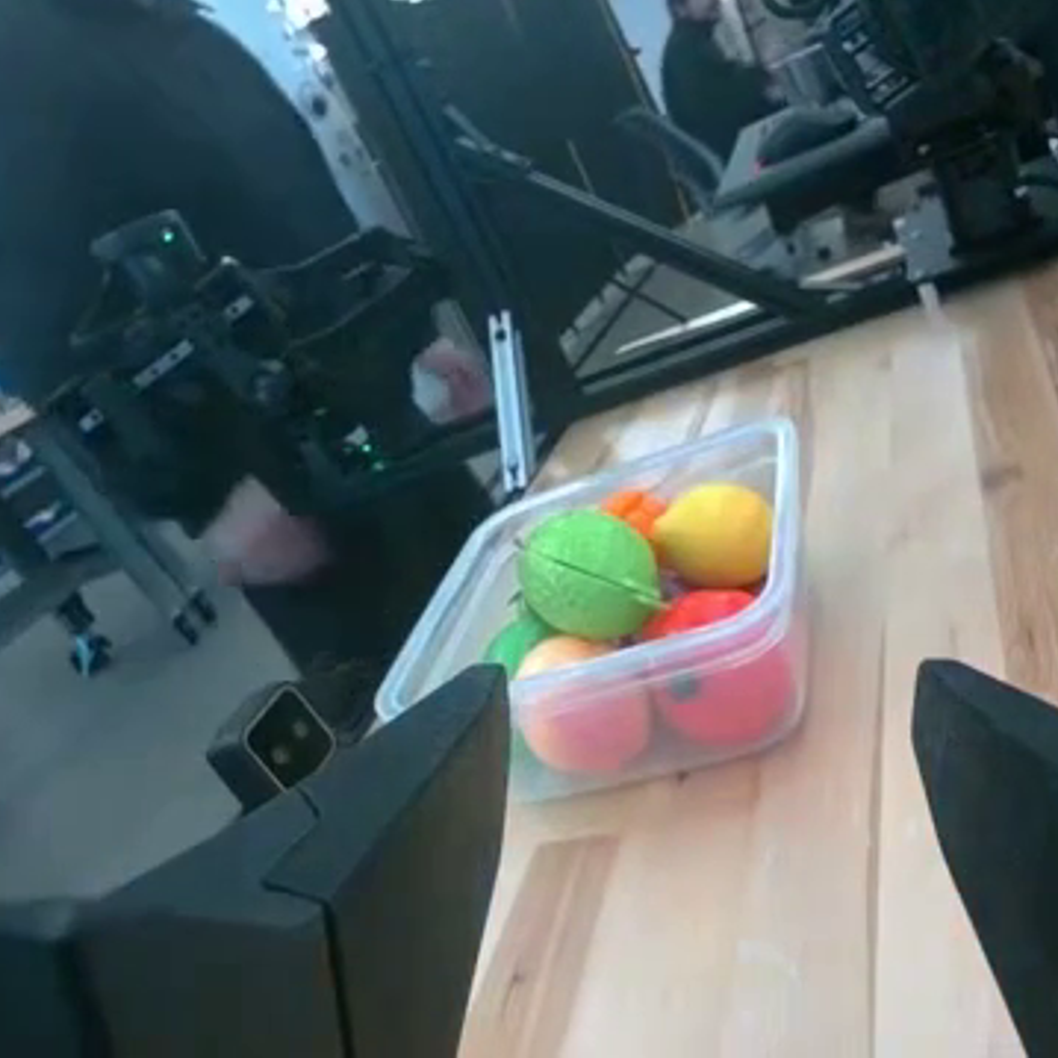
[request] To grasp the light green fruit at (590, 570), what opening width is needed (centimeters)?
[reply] 5.4 centimeters
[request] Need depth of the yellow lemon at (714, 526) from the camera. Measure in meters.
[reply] 0.382 meters
